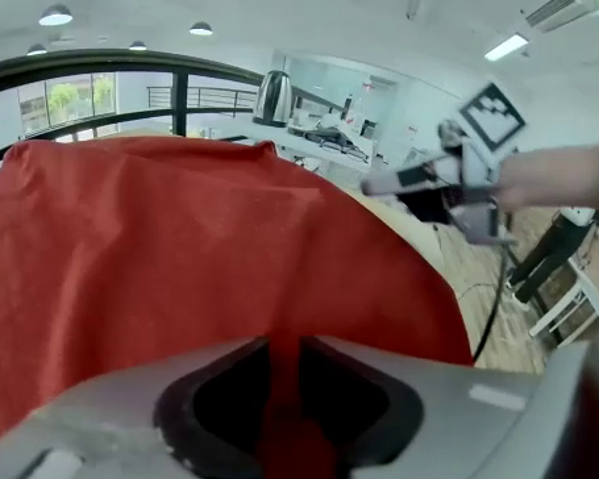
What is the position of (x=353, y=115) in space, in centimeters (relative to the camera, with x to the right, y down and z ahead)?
(28.0, -62.1, 89.3)

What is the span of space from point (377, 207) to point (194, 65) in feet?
3.07

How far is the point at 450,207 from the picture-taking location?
0.20 metres

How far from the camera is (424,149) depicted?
3700mm

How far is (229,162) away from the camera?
28.4 centimetres

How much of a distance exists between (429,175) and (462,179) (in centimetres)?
3.4

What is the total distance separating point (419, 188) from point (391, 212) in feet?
0.42

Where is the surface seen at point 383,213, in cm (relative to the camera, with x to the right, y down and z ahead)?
(13.4, -4.0, 30.5)

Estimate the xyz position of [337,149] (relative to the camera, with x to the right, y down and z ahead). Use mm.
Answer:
(121, -277, 580)

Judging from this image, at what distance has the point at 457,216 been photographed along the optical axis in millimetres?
191

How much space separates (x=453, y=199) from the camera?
0.19 meters

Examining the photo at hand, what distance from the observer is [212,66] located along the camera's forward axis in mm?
693

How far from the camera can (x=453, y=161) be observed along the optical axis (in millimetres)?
164

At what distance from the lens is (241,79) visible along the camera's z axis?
91.3 cm

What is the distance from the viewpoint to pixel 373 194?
22.3 centimetres
